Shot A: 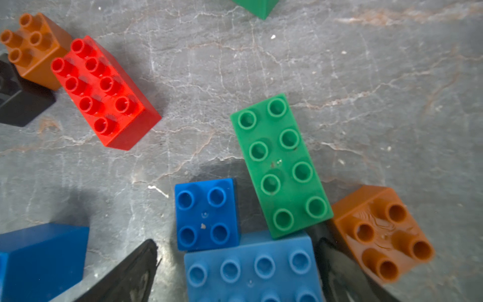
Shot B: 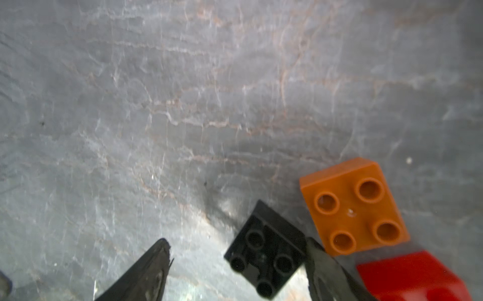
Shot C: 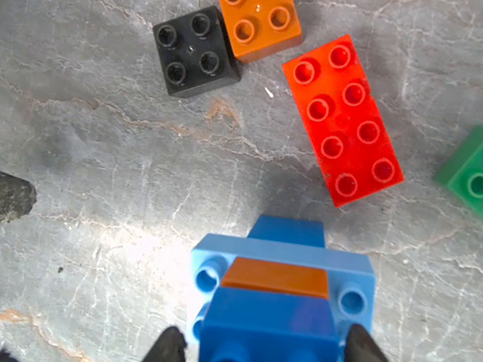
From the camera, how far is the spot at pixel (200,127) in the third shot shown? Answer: Around 18.5 centimeters
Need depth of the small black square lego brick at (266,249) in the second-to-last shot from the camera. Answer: Around 8.5 centimeters
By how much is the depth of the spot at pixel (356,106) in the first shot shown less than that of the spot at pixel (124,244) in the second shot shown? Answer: 3.8 centimeters
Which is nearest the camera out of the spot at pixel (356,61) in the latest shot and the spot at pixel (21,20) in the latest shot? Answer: The spot at pixel (356,61) in the latest shot
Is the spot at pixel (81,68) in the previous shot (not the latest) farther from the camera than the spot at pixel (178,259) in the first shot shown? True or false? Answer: True
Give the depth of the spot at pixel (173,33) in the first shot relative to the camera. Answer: Around 12.4 centimeters
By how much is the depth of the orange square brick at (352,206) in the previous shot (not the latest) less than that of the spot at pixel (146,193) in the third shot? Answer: 12.5 centimeters
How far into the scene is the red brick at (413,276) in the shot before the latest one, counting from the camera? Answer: Around 7.3 centimeters
